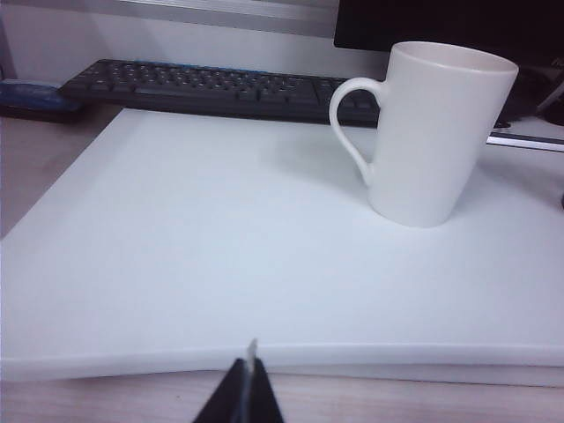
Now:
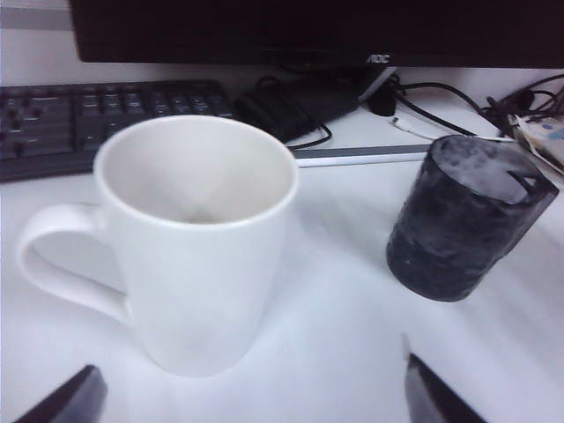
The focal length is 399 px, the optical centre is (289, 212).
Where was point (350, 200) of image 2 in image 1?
[527, 168]
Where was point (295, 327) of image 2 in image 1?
[480, 221]
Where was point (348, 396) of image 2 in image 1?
[526, 262]
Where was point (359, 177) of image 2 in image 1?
[535, 157]
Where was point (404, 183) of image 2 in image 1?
out of view
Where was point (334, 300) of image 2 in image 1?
[513, 215]
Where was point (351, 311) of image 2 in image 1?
[528, 224]
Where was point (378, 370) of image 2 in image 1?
[553, 257]
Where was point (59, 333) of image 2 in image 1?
[315, 189]
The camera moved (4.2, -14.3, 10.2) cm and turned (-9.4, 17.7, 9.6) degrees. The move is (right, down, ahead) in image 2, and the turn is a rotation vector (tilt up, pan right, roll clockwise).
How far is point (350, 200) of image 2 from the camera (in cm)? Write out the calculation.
In image 1: (527, 168)
Lens distortion: small
Without the rotation = (527, 168) rotated by (9.4, -17.7, -9.6) degrees = (373, 82)
Disparity in y = 82 − 200 = -118 px
Pixels from centre = 82 − 212 = -130 px
Depth = (focal length × move down − pixels from centre × move ahead) / disparity = (399 × (-14.3) − (-130) × 10.2) / (-118) = (-5705.7 − (-1326)) / (-118) = -4379.7 / (-118) = 37.1 cm
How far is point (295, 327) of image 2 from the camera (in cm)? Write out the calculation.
In image 1: (480, 221)
Lens distortion: small
Without the rotation = (480, 221) rotated by (9.4, -17.7, -9.6) degrees = (340, 137)
Disparity in y = 137 − 327 = -190 px
Pixels from centre = 137 − 212 = -75 px
Depth = (focal length × move down − pixels from centre × move ahead) / disparity = (399 × (-14.3) − (-75) × 10.2) / (-190) = (-5705.7 − (-765)) / (-190) = -4940.7 / (-190) = 26.0 cm
